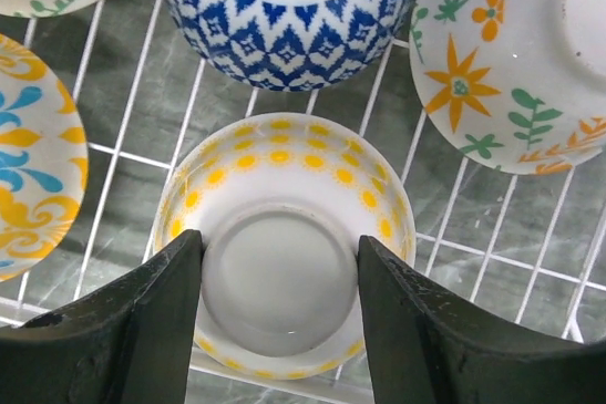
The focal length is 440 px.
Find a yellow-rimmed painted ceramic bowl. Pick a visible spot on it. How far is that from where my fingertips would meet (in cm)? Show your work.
Where the fingertips would meet: at (290, 246), depth ≈ 14.9 cm
Yellow-rimmed painted ceramic bowl: at (281, 192), depth ≈ 13.7 cm
Ahead = object depth - fingertip depth = 13.7 - 14.9 = -1.2 cm
Right of the fingertips ≈ -0.3 cm
Down from the fingertips ≈ -1.9 cm
Distance = √(ahead² + right² + down²) = √((-1.2)² + (-0.3)² + (-1.9)²) = 2.3 cm
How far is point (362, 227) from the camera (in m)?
0.141
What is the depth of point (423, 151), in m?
0.249
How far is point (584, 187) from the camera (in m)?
0.253
